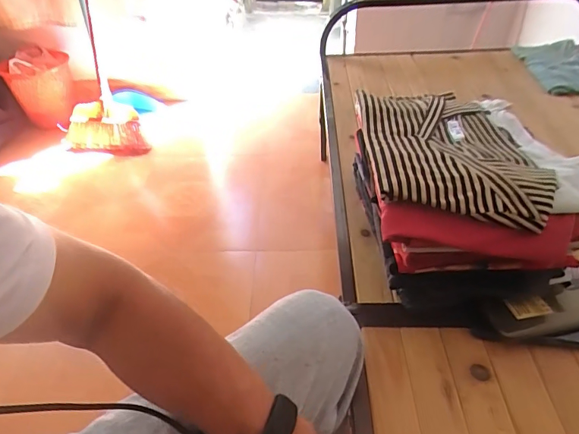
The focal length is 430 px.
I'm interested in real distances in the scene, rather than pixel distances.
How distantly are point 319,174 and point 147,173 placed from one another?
63.7 centimetres

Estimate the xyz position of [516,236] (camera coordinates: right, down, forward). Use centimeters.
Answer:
(24.7, 2.1, 46.4)

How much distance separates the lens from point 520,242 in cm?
46.3

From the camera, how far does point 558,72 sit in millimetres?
1112

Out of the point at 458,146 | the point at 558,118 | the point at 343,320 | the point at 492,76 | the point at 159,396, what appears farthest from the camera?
the point at 492,76

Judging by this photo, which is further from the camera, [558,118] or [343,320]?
[558,118]

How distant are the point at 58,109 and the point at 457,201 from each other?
5.536 ft

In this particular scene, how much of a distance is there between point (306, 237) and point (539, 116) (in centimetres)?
67.7

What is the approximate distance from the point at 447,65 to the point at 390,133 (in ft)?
2.78

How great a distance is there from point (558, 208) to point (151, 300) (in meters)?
0.43

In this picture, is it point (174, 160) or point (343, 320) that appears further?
point (174, 160)

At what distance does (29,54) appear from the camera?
1.67 meters

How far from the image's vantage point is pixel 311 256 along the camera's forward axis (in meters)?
1.20

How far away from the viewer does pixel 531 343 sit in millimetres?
511

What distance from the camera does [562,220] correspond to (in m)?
0.46

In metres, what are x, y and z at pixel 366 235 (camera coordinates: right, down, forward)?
(0.124, 0.030, 0.689)

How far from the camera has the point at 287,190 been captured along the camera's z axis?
149.1cm

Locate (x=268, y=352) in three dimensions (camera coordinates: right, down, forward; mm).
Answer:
(-21, 135, 425)

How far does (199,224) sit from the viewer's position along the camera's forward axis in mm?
1341

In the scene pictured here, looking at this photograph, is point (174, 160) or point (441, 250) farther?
point (174, 160)

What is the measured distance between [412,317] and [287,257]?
0.67 meters

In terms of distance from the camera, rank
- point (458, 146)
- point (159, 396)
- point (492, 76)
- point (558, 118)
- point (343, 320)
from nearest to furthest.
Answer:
point (159, 396), point (343, 320), point (458, 146), point (558, 118), point (492, 76)

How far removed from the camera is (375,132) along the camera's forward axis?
604 mm
